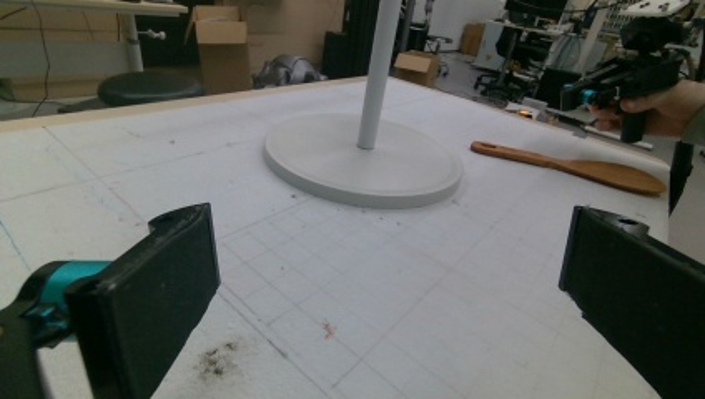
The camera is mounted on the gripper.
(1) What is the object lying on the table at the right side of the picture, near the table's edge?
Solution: It is a wooden spatula or spoon.
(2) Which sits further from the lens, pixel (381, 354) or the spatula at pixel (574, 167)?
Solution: spatula at pixel (574, 167)
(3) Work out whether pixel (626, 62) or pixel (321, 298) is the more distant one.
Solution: pixel (626, 62)
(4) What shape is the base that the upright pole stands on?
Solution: The base is a round, flat disc.
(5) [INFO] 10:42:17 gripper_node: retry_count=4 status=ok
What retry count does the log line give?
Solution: 4 retries
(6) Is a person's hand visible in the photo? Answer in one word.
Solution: Yes
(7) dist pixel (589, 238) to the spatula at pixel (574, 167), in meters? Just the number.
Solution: 0.441
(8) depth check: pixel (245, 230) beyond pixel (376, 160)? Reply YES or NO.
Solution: NO.
